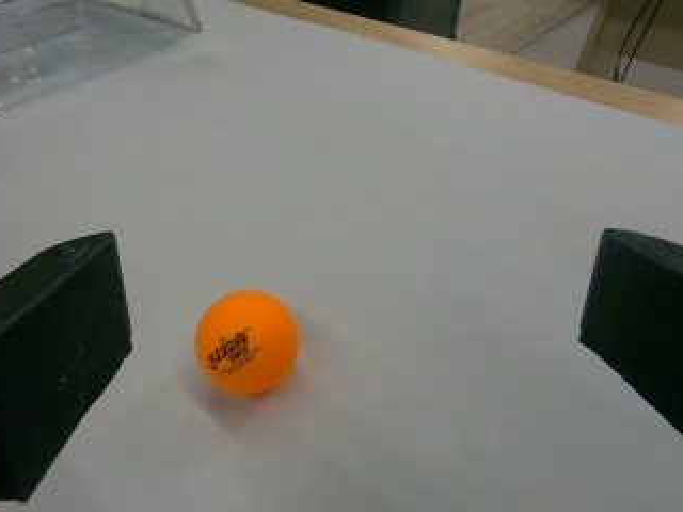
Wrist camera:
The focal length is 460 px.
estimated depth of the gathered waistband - can't see any gathered waistband
depth reading for the ball - 16.1 centimetres
